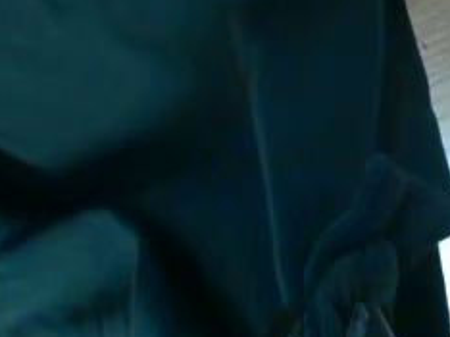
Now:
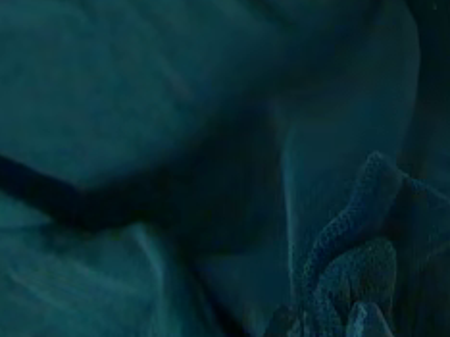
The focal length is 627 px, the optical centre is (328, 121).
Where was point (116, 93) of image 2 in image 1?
out of view
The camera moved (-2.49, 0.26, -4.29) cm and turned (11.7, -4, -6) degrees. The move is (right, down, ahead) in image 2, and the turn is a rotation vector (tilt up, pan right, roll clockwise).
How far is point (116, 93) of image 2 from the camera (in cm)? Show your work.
Match in image 1: out of view, so can't triangulate
Depth by eye ≈ 39.4 cm
